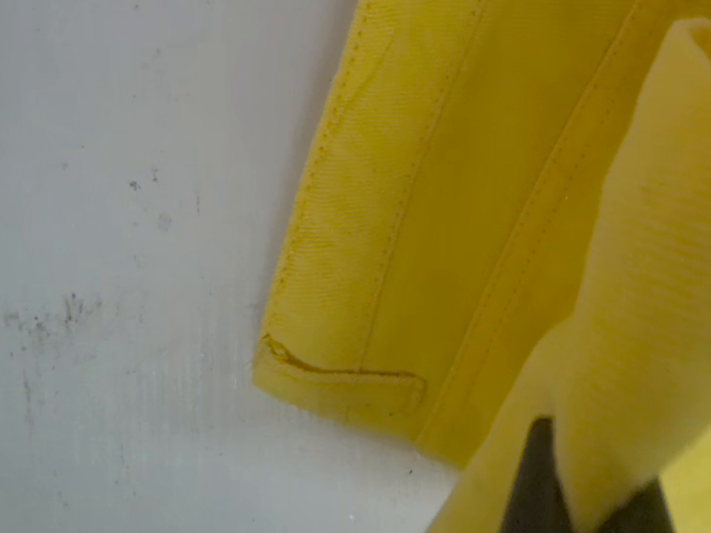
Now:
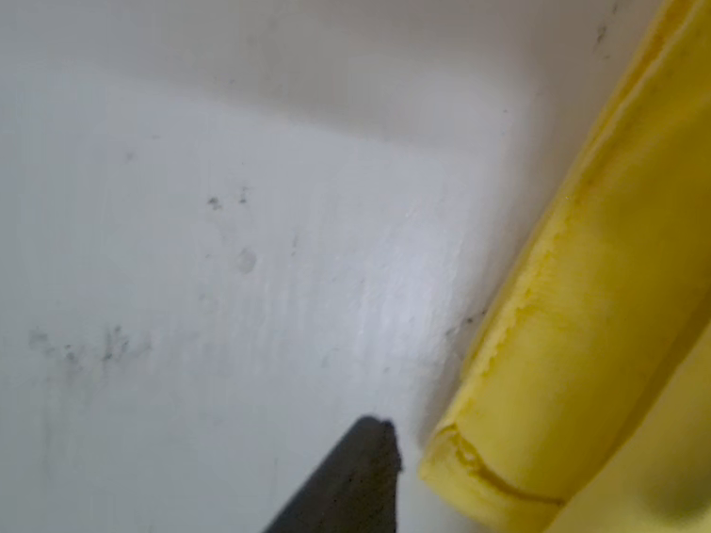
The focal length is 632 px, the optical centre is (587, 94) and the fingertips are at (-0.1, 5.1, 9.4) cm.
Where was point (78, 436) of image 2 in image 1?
[53, 388]
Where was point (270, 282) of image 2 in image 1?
[185, 233]
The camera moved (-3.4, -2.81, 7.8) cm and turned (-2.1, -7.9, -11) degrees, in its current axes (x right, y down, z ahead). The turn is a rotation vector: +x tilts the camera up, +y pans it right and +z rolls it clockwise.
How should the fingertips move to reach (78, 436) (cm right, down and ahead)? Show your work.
In image 1: (53, 388)
Lens distortion: small
With the camera's turn undone = (53, 388) rotated by (2.1, 7.9, 11) degrees = (155, 246)
Disparity in y = 246 − 436 = -190 px
Pixels from centre = 246 − 94 = 152 px
Depth = (focal length × move down − pixels from centre × move ahead) / disparity = (632 × (-2.81) − 152 × 7.8) / (-190) = (-1775.92 − 1185.6) / (-190) = -2961.52 / (-190) = 15.6 cm
Right of the camera ≈ -12.6 cm
Down from the camera ≈ 7.9 cm
From the fingertips = (right, down, depth) − fingertips = (-12.6, 7.9, 15.6) − (-0.1, 5.1, 9.4) = (-12.5, 2.8, 6.2) cm
Between the fingers? no
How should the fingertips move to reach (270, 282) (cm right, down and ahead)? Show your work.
In image 1: (185, 233)
Lens distortion: small
With the camera's turn undone = (185, 233) rotated by (2.1, 7.9, 11) degrees = (284, 135)
Disparity in y = 135 − 282 = -147 px
Pixels from centre = 135 − 94 = 41 px
Depth = (focal length × move down − pixels from centre × move ahead) / disparity = (632 × (-2.81) − 41 × 7.8) / (-147) = (-1775.92 − 319.8) / (-147) = -2095.72 / (-147) = 14.3 cm
Right of the camera ≈ -7.2 cm
Down from the camera ≈ 4.0 cm
From the fingertips = (right, down, depth) − fingertips = (-7.2, 4.0, 14.3) − (-0.1, 5.1, 9.4) = (-7.1, -1.1, 4.9) cm
Between the fingers? no
